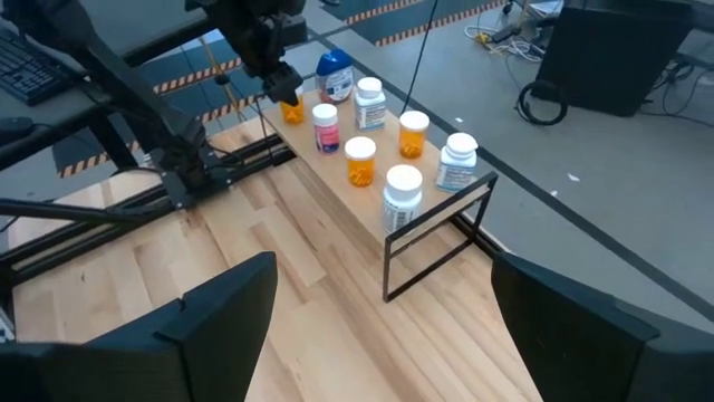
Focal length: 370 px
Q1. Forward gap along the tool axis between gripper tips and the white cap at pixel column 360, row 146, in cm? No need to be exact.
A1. 43 cm along the approach axis.

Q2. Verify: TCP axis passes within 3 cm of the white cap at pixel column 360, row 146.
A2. No.

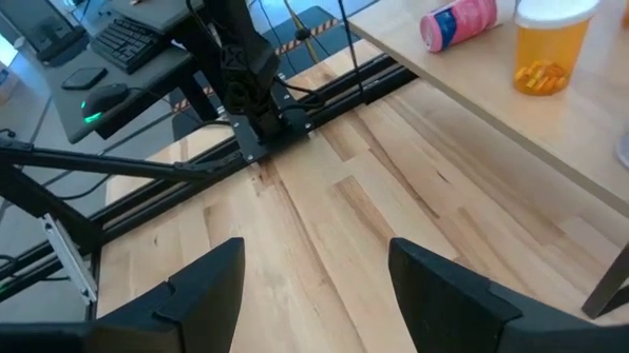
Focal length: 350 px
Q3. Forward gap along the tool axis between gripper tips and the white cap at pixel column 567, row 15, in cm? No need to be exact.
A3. 16 cm along the approach axis.

